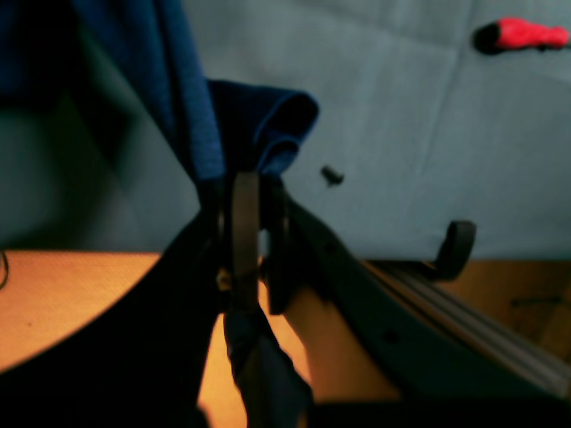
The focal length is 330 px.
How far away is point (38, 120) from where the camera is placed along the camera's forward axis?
0.160 metres

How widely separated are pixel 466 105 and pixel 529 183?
0.122 meters

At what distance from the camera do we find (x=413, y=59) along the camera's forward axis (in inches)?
9.36

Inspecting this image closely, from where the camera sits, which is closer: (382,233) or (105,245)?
(105,245)

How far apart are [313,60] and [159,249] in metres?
0.160

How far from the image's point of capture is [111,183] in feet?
0.607

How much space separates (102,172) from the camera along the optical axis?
0.594 ft

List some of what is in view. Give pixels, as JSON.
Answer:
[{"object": "t-shirt", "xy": [185, 90]}]

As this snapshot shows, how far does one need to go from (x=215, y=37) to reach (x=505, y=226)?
1.045ft

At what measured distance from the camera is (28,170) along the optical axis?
0.164 m

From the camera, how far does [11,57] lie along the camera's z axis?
0.482 ft

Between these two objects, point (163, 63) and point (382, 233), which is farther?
point (382, 233)

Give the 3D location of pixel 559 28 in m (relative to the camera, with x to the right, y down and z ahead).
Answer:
(0.214, -0.145, 0.271)

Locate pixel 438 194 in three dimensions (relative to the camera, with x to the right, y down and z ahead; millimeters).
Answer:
(128, -16, 288)

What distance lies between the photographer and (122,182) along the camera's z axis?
18.8 cm

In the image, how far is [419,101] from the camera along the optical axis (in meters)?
0.251

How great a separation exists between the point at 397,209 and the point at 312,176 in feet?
0.284

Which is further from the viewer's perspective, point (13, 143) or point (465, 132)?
point (465, 132)
